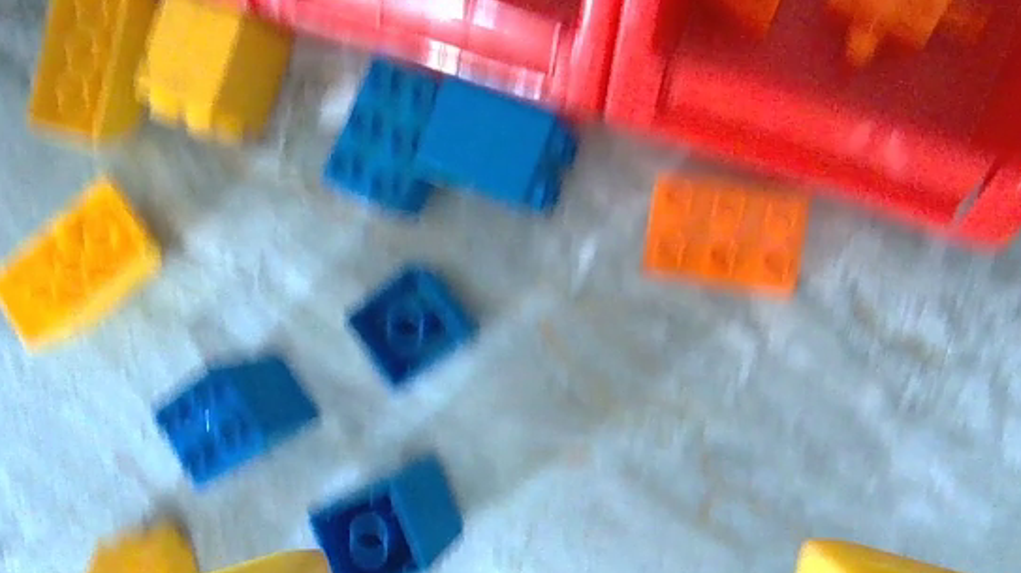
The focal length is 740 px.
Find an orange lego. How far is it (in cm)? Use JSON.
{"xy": [717, 233], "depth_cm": 22.8}
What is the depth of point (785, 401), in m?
0.24
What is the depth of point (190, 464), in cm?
24.3
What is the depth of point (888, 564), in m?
0.08
